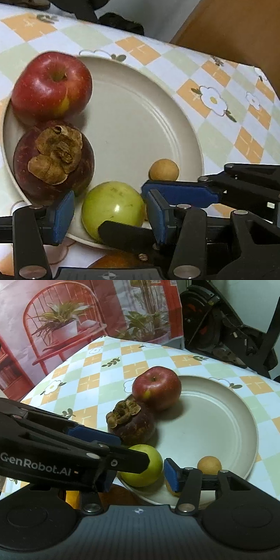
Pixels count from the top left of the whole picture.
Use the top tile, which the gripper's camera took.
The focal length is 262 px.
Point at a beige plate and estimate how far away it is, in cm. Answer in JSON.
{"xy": [143, 121], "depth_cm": 25.6}
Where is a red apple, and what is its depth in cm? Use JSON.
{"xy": [51, 88], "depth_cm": 17.3}
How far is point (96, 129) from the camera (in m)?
0.23
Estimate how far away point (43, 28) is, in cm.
28.5
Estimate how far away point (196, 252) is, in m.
0.07
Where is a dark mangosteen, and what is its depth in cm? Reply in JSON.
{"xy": [54, 161], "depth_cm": 14.8}
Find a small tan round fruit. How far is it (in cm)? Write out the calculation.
Pixel: (164, 170)
Opposite edges: (149, 169), (179, 169)
Size in the image = 179 - 149 = 30 px
Real size ≈ 2.6 cm
Depth = focal length × real size / size in the image = 262 × 2.6 / 30 = 22.7 cm
